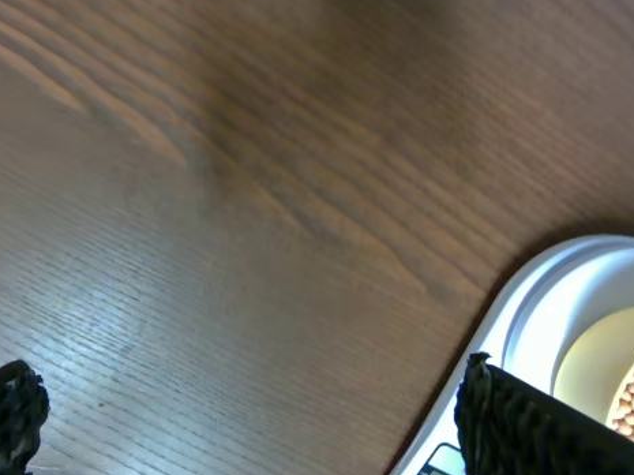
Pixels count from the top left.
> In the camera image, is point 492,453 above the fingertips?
No
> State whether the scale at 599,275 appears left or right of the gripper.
Right
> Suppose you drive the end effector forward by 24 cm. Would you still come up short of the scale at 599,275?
No
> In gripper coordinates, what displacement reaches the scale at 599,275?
Right 19.1 cm, down 5.3 cm and forward 13.6 cm
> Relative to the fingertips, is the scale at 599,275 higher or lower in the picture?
Higher
